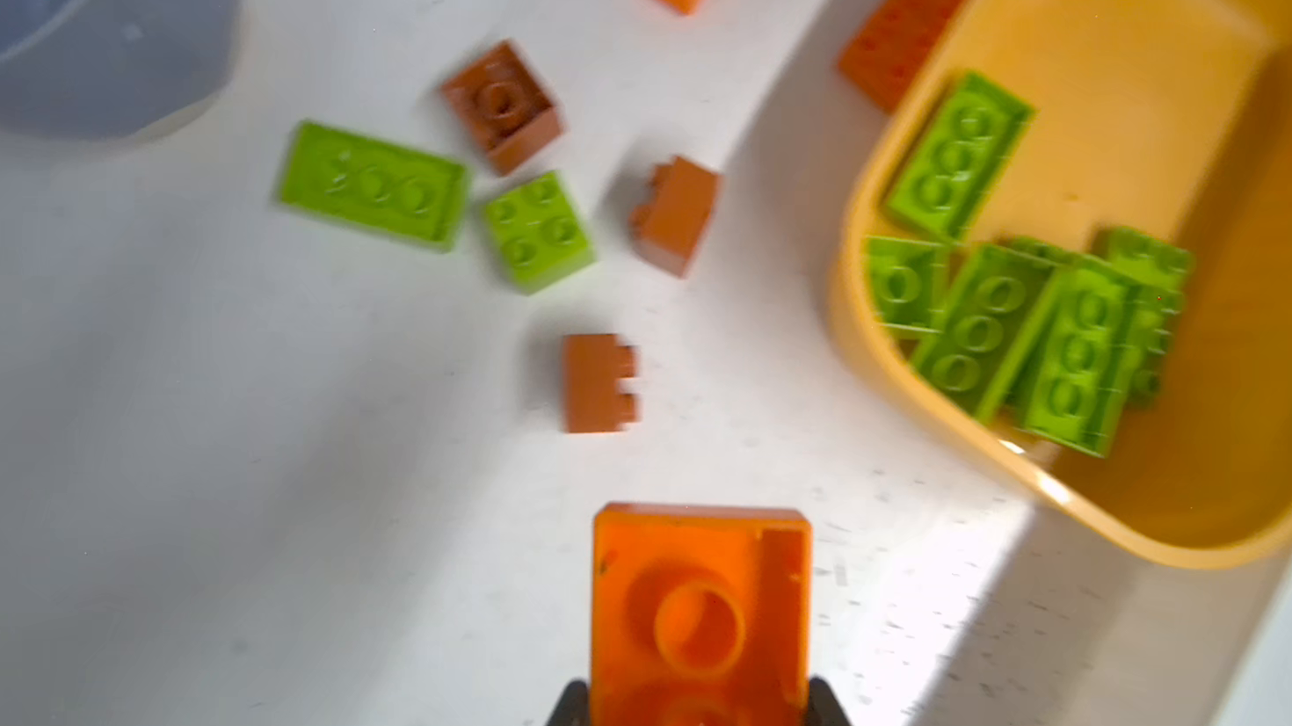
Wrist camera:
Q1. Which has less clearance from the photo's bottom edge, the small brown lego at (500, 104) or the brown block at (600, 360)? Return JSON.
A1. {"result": "the brown block"}

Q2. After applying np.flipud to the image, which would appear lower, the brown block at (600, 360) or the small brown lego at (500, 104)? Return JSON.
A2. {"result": "the small brown lego"}

